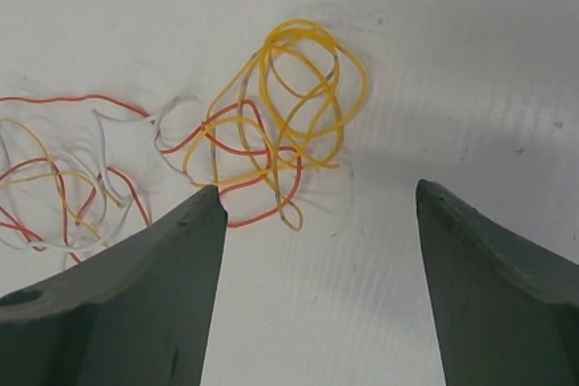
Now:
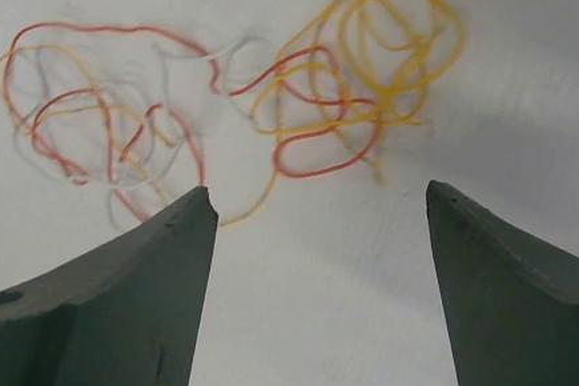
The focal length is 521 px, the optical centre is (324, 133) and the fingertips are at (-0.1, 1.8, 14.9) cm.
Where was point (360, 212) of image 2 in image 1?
[294, 256]
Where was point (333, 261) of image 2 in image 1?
[275, 306]
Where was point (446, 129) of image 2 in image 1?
[362, 169]
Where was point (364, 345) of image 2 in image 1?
out of view
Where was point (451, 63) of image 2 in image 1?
[362, 105]
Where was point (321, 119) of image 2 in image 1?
[253, 169]
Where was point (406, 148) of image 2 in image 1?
[329, 190]
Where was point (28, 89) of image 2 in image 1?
out of view
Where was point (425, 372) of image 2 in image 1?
out of view
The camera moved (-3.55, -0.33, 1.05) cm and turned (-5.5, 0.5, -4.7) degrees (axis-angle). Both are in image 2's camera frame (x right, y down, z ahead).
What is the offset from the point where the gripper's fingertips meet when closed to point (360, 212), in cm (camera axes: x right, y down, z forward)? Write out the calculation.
In image 1: (294, 256)
Lens distortion: small
Corrected for the turn = (294, 256) rotated by (5.5, -0.5, 4.7) degrees = (282, 201)
Disparity in x = 282 − 360 = -78 px
Pixels from centre = 282 − 324 = -42 px
Depth = (focal length × move right − pixels from centre × move ahead) / disparity = (521 × (-3.55) − (-42) × 1.05) / (-78) = (-1849.55 − (-44.1)) / (-78) = -1805.45 / (-78) = 23.1 cm
Right of the camera = (x − centre x) × depth / focal length = (360 − 324) × 23.1 / 521 = 1.6 cm
Down from the camera = (y − centre y) × depth / focal length = (212 − 133) × 23.1 / 521 = 3.5 cm
From the fingertips = (right, down, depth) − fingertips = (1.6, 3.5, 23.1) − (-0.1, 1.8, 14.9) = (1.7, 1.7, 8.2) cm
If I closed now, would that point be between the fingertips? no
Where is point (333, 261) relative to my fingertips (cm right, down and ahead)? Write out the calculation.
In image 1: (275, 306)
Lens distortion: small
Corrected for the turn = (275, 306) rotated by (5.5, -0.5, 4.7) degrees = (260, 248)
Disparity in x = 260 − 333 = -73 px
Pixels from centre = 260 − 324 = -64 px
Depth = (focal length × move right − pixels from centre × move ahead) / disparity = (521 × (-3.55) − (-64) × 1.05) / (-73) = (-1849.55 − (-67.2)) / (-73) = -1782.35 / (-73) = 24.4 cm
Right of the camera = (x − centre x) × depth / focal length = (333 − 324) × 24.4 / 521 = 0.4 cm
Down from the camera = (y − centre y) × depth / focal length = (261 − 133) × 24.4 / 521 = 6.0 cm
From the fingertips = (right, down, depth) − fingertips = (0.4, 6.0, 24.4) − (-0.1, 1.8, 14.9) = (0.5, 4.2, 9.5) cm
If I closed now, would that point be between the fingertips? no
